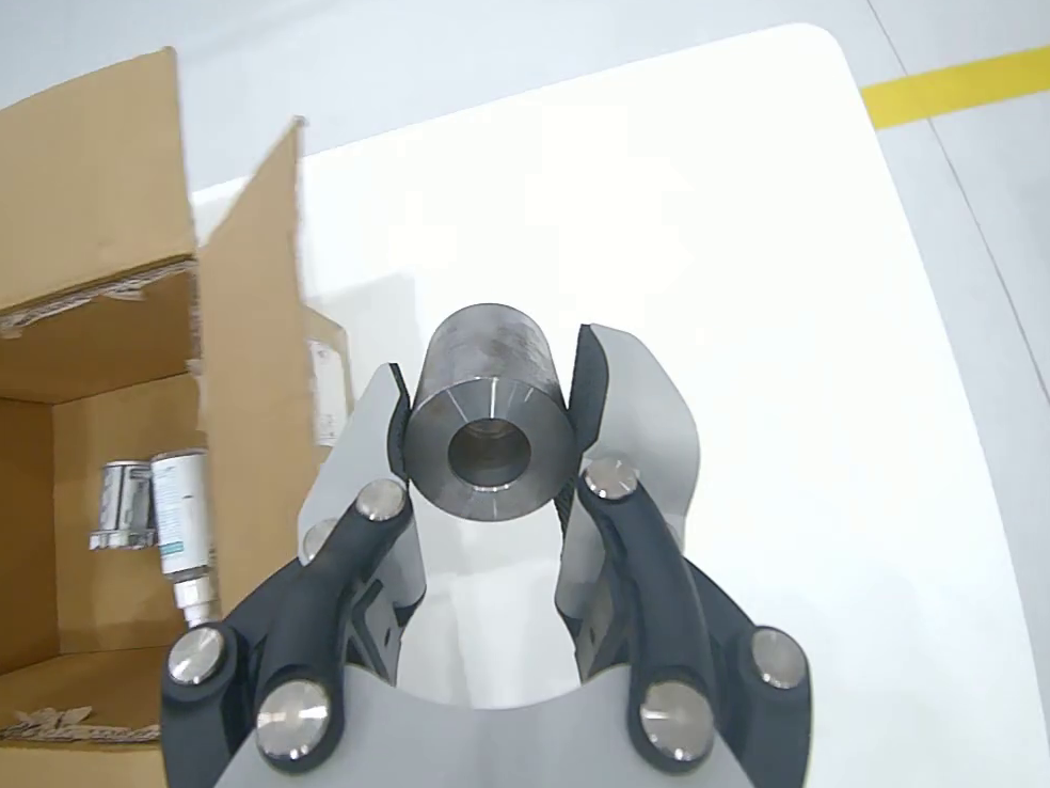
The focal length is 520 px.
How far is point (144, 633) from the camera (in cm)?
38.4
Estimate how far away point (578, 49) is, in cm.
113.4
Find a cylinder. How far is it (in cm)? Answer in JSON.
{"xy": [489, 444], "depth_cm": 11.4}
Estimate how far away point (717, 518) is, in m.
0.343
